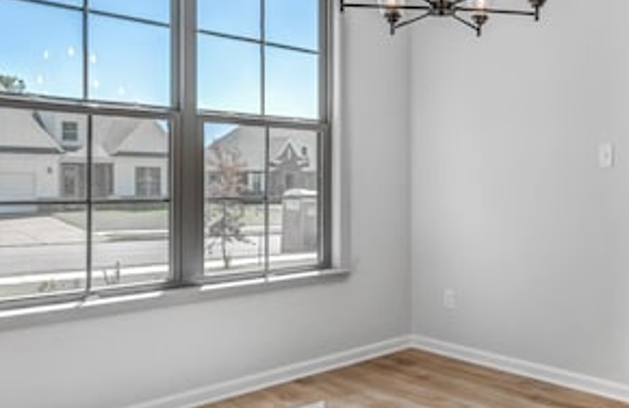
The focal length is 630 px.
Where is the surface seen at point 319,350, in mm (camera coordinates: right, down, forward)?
(62, 921, 4084)

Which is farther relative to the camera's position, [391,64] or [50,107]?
[391,64]

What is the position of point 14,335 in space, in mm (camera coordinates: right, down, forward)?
(-1256, 564, 3093)

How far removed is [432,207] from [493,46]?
1183mm

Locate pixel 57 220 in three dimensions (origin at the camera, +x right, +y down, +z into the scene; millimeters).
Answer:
(-1148, 70, 3248)

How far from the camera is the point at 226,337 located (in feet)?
12.1

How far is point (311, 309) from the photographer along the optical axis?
4032 millimetres

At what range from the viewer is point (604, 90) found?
3.25 m

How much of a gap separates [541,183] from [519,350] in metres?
1.06

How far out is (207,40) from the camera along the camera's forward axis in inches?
145

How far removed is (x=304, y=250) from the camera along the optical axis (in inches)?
163

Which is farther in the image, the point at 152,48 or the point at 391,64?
the point at 391,64

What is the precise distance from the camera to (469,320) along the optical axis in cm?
413

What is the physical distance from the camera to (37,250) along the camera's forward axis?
10.6 ft

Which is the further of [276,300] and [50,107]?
[276,300]

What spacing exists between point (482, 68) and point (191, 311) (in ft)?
7.44

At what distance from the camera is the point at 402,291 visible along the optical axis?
4495 mm

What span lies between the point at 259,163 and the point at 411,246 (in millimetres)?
1310

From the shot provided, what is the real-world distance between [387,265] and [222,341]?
127cm

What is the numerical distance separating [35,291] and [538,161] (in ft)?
8.83

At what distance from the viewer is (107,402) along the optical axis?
3.35 m
